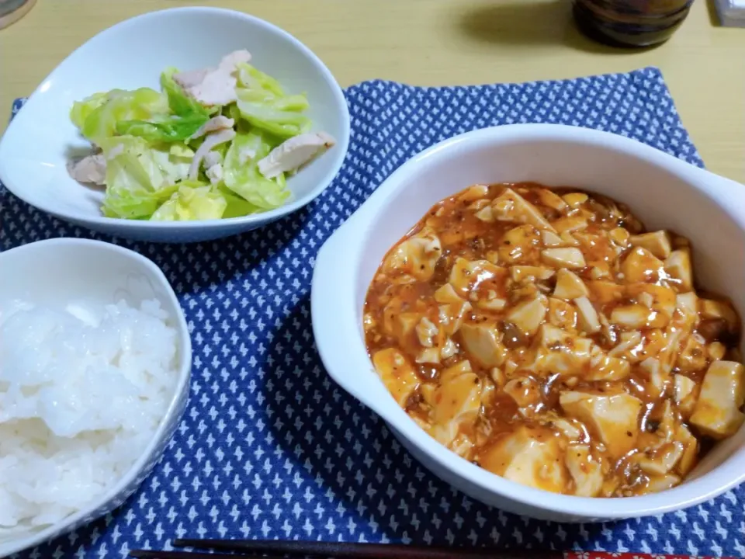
A ruler laid along the cabbage salad would read about 0.13 m.
The picture puts the cube of tofu at (528,460) at a depth of 0.33 m.
Looking through the camera, the cabbage salad is about 0.46 m away.
